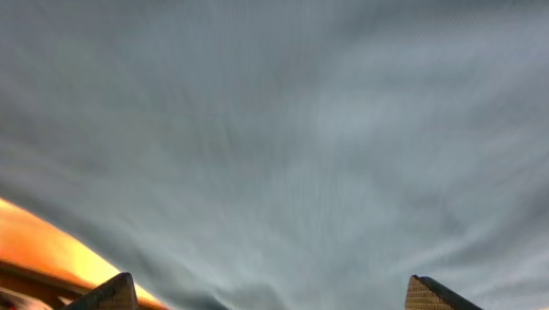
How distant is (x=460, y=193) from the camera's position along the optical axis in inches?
5.78

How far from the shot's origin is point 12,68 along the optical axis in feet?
0.619

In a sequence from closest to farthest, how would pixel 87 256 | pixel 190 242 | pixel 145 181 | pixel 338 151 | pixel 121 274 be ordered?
pixel 121 274 → pixel 338 151 → pixel 145 181 → pixel 190 242 → pixel 87 256

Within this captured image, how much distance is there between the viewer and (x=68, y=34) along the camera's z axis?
0.535ft

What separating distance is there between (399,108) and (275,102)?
0.051 m

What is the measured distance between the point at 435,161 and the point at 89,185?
21.4cm

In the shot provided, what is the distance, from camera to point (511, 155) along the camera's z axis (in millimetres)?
130

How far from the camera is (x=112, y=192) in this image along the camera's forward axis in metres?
0.229

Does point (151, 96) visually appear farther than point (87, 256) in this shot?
No

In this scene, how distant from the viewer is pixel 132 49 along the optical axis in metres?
0.157

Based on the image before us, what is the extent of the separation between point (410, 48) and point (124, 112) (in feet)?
0.466

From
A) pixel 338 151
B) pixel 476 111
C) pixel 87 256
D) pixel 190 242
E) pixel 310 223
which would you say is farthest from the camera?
pixel 87 256

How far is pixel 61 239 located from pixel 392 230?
0.275 m

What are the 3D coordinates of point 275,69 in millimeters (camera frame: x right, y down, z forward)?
(0, -35, 141)

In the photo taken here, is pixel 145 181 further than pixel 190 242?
No

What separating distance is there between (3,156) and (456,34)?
0.944 feet

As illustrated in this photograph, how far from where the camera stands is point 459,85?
12.2 centimetres

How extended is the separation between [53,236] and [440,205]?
1.003ft

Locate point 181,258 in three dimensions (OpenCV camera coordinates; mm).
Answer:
(-69, 77, 252)

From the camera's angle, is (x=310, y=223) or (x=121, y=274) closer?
(x=121, y=274)

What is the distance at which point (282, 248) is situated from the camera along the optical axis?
0.207m

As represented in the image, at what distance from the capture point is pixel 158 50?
0.501 ft

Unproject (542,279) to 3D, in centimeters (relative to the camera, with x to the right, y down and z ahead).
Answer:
(13.0, 6.0, 16.1)
